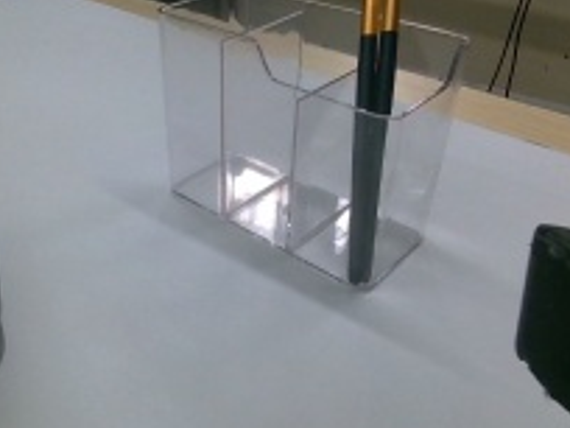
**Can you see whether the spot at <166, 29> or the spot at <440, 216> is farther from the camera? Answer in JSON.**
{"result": "spot at <440, 216>"}

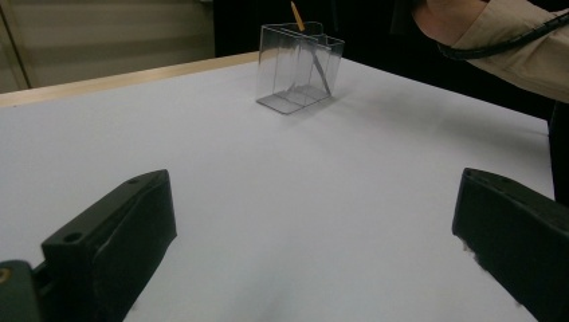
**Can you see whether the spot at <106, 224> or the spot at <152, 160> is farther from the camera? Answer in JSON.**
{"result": "spot at <152, 160>"}

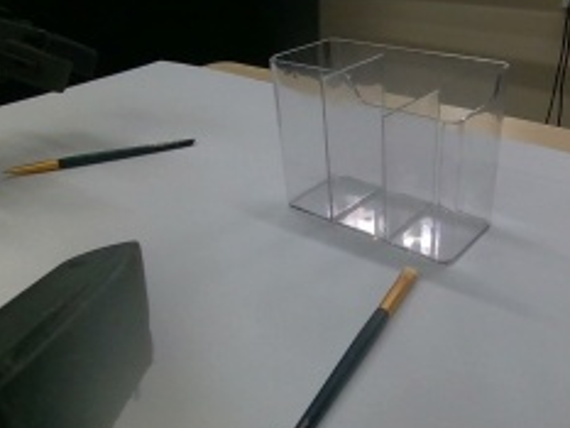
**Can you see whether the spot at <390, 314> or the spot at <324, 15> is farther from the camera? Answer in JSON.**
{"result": "spot at <324, 15>"}

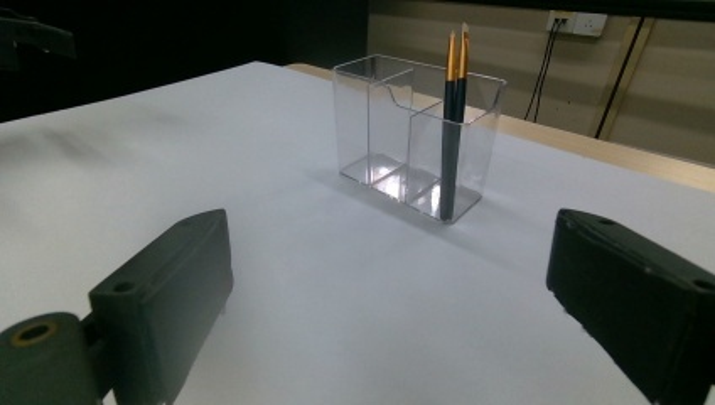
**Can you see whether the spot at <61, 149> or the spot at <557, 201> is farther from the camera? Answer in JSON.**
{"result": "spot at <61, 149>"}

